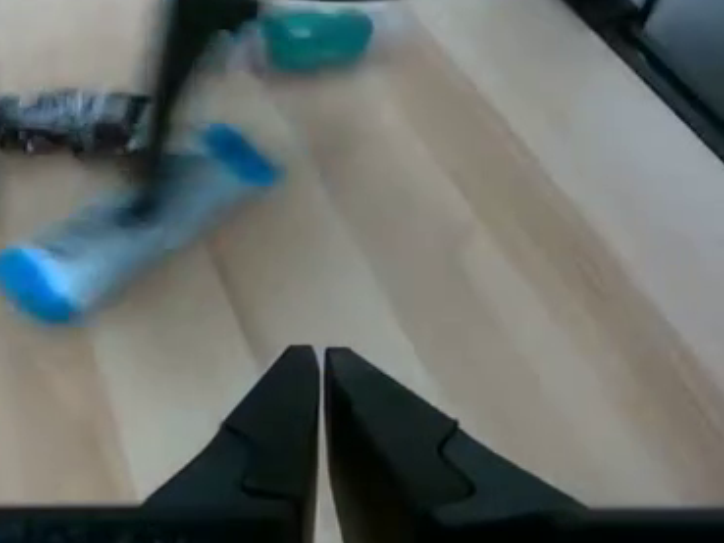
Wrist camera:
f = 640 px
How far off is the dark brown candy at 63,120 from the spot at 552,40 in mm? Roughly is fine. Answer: Approximately 199 millimetres.
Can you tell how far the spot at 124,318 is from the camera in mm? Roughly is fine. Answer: The spot at 124,318 sits about 189 millimetres away.
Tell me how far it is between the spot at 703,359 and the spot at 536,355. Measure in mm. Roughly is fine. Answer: Straight line: 51 millimetres.
